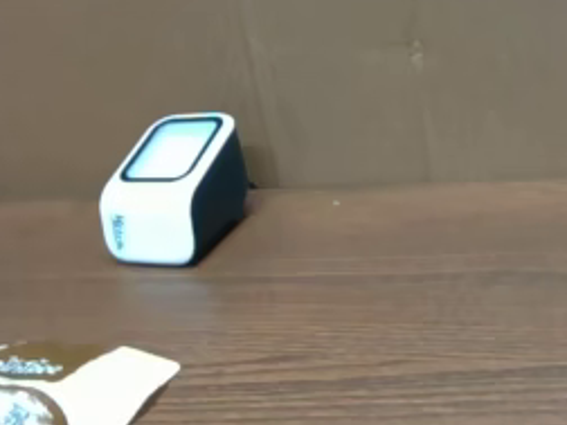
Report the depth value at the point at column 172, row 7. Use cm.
67
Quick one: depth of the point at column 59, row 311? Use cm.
57
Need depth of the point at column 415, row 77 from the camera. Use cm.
61
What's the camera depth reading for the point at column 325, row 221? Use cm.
62
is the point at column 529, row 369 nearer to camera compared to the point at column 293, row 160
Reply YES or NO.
YES
